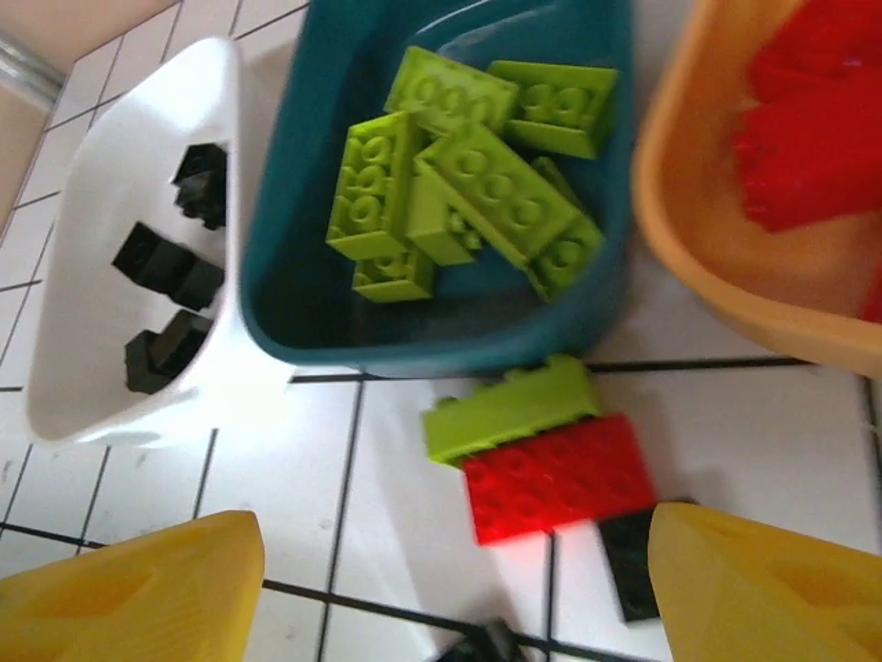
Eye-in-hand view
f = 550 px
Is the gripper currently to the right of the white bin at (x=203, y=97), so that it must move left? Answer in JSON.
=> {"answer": true}
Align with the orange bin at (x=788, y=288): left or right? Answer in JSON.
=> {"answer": "right"}
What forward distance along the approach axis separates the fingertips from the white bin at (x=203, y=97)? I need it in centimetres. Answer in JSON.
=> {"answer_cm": 33.5}
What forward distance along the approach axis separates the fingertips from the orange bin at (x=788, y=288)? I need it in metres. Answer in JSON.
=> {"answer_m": 0.106}
